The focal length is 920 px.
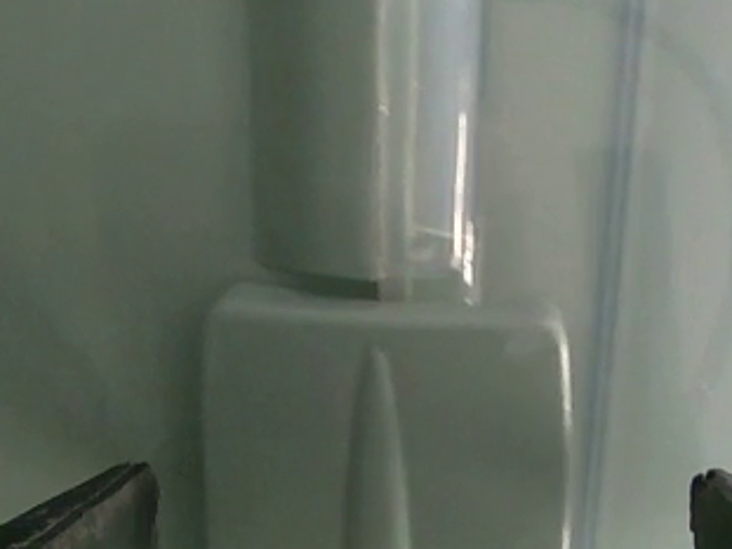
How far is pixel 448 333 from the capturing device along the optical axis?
13.0cm

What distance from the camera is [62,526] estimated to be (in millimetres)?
114

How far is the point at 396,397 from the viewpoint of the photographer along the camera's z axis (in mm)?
130

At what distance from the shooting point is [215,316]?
0.134 m

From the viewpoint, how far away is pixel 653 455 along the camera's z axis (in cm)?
15.5

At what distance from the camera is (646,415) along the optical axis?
15.3 centimetres

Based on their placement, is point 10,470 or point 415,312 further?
point 10,470

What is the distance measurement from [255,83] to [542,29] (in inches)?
1.67

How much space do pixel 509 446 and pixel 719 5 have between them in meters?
0.073

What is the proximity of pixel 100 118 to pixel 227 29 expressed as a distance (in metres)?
0.023

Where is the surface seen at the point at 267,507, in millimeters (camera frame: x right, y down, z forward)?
(-15, 35, 137)

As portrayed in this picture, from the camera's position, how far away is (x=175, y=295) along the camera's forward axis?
144 mm

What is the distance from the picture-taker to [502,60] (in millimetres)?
137

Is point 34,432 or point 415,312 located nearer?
point 415,312

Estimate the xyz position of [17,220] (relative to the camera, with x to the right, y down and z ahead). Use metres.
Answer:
(-0.053, -0.008, 0.145)

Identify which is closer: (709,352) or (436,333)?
(436,333)

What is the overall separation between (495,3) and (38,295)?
0.271ft

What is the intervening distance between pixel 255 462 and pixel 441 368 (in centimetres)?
3.1

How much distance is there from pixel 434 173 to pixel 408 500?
0.048m

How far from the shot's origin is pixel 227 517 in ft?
0.459

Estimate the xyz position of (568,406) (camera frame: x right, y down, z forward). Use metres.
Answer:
(0.030, 0.019, 0.132)
